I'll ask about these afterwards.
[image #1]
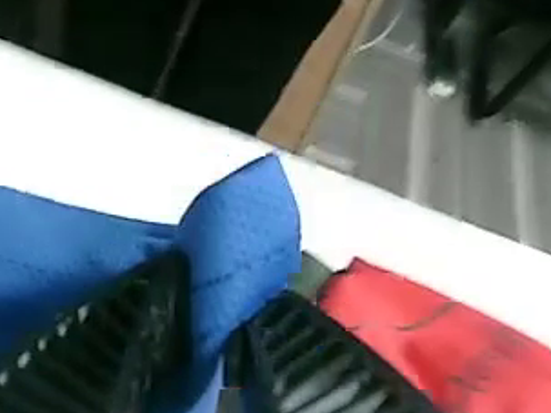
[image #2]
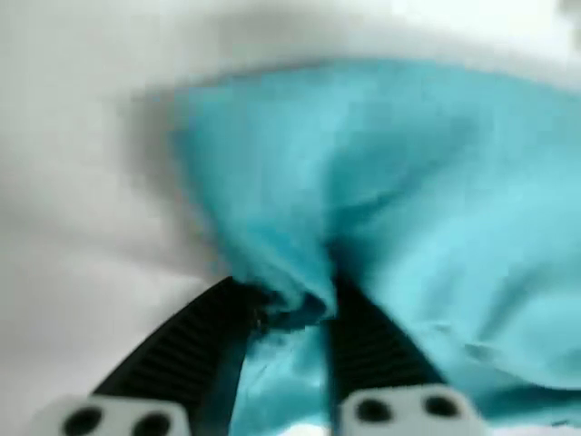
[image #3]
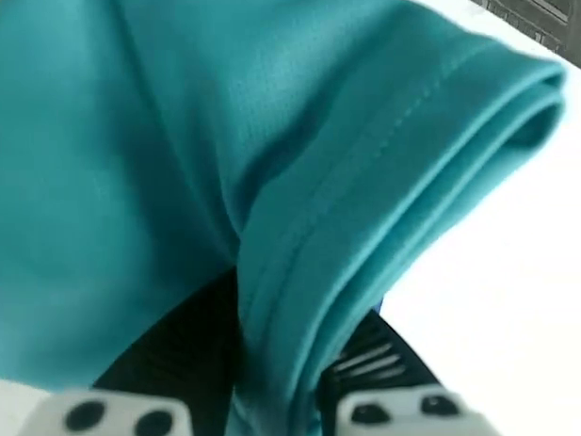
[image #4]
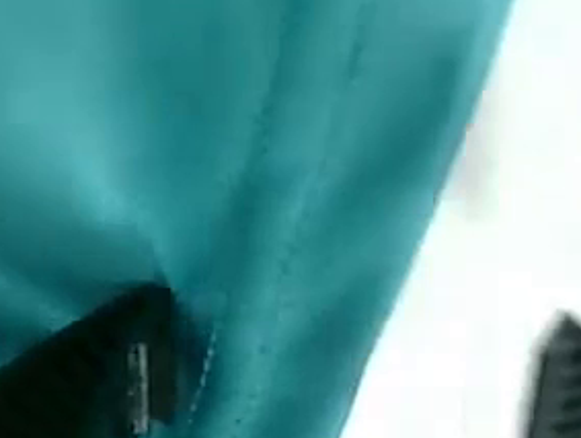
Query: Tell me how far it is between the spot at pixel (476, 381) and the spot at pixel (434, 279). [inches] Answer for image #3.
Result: 3.2 inches.
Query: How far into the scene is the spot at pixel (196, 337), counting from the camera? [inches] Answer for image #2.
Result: 3.8 inches.
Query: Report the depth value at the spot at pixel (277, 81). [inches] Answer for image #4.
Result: 4.7 inches.
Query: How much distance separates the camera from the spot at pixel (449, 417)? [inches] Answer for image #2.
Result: 2.9 inches.
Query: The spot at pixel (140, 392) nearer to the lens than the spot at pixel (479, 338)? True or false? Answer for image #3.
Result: True.
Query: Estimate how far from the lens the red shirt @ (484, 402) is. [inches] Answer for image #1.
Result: 14.8 inches.
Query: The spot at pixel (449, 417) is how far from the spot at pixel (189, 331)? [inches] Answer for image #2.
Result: 2.3 inches.
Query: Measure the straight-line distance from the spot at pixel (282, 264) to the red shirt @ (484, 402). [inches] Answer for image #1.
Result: 10.7 inches.
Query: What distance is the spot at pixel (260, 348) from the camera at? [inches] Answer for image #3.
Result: 4.1 inches.
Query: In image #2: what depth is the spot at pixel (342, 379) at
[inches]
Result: 3.3 inches.
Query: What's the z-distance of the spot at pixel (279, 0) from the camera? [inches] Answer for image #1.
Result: 36.1 inches.
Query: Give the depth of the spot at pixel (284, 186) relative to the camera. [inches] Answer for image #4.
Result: 5.0 inches.
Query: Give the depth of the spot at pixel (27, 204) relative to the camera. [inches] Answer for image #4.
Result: 4.9 inches.
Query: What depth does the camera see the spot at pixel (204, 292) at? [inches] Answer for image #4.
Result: 5.3 inches.
